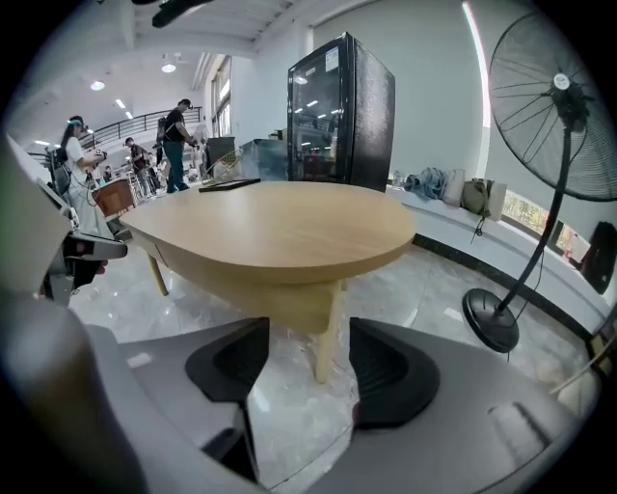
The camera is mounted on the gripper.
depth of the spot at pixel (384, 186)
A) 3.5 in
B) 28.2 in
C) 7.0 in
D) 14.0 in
B
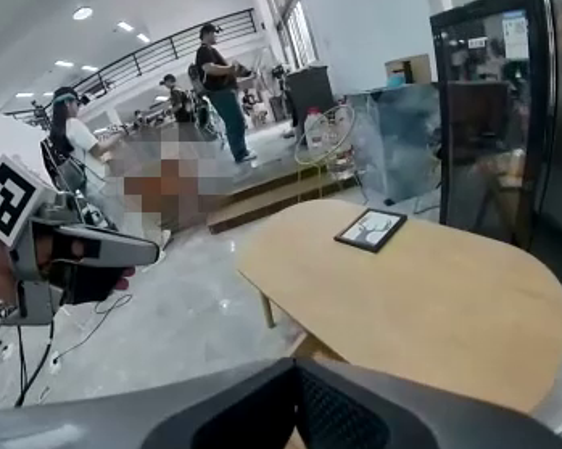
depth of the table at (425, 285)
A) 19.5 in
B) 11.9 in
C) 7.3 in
A
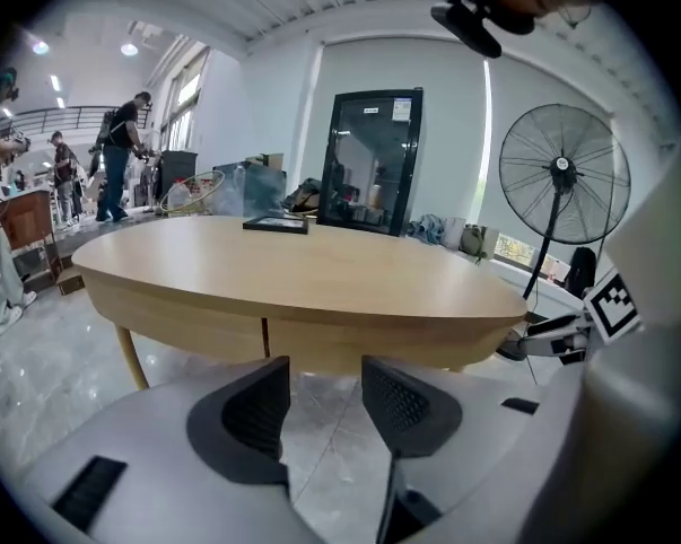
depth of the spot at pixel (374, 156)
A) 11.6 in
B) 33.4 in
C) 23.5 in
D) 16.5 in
C
